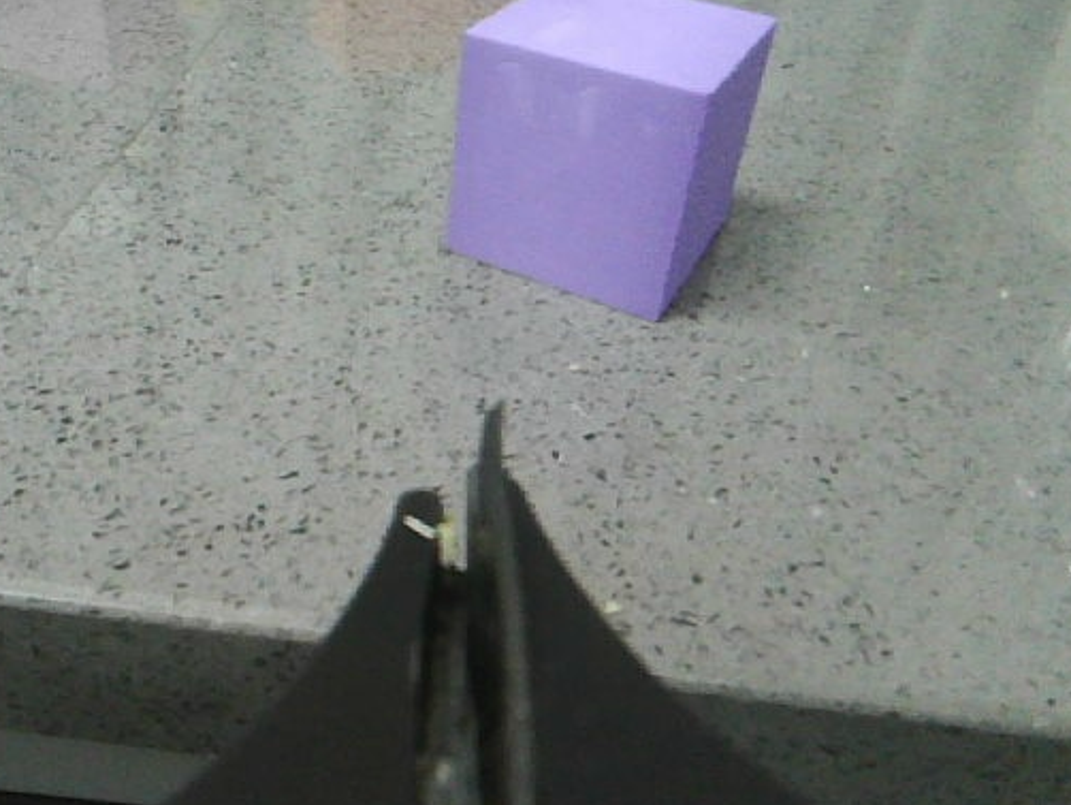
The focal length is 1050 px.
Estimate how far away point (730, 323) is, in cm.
25.7
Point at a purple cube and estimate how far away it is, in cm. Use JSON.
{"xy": [604, 139], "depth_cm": 23.8}
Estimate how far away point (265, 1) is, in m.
0.426
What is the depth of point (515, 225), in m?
0.261
